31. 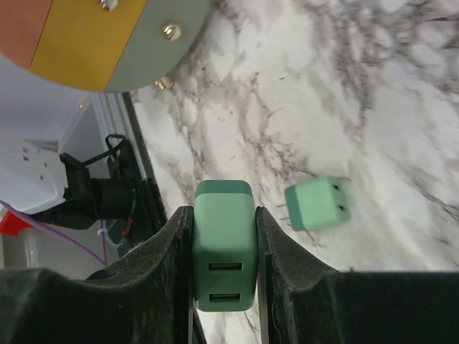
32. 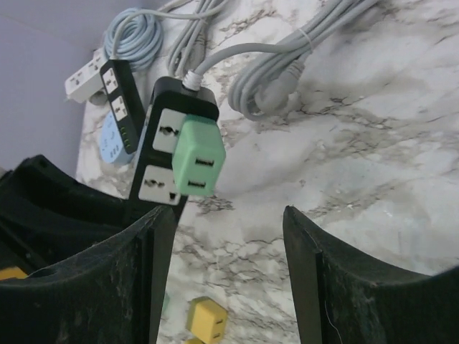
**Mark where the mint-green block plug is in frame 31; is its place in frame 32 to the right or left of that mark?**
Left.

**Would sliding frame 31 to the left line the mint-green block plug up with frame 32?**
Yes.

